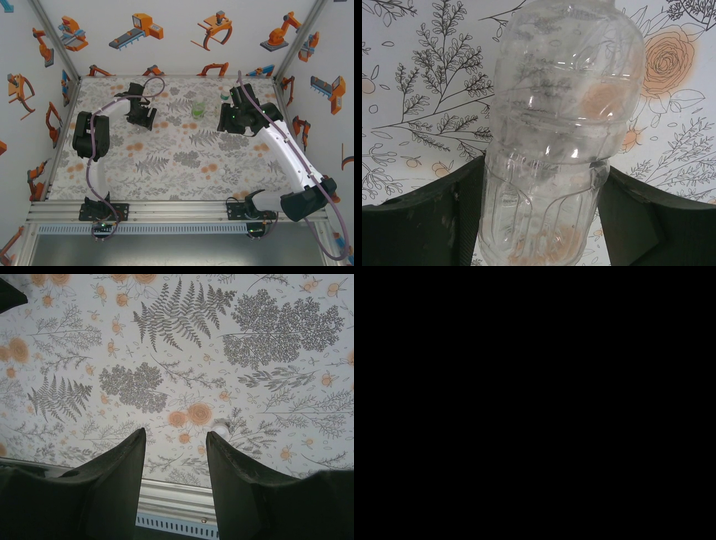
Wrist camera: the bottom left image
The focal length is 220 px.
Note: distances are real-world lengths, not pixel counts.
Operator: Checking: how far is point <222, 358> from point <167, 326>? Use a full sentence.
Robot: In the real scene, point <222, 358> and point <167, 326> are separated by 9.9 centimeters, point to point.
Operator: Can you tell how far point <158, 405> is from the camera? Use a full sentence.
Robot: The estimated depth of point <158, 405> from the camera is 38.4 centimeters.
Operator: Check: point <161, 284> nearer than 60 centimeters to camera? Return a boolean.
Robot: True
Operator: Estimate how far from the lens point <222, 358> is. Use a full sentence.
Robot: Measured from the camera, point <222, 358> is 33.3 centimeters away.
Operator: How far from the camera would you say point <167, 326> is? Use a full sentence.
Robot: Point <167, 326> lies at roughly 33.6 centimeters from the camera.
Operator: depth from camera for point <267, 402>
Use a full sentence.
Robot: The distance between the lens and point <267, 402> is 33.8 centimeters.
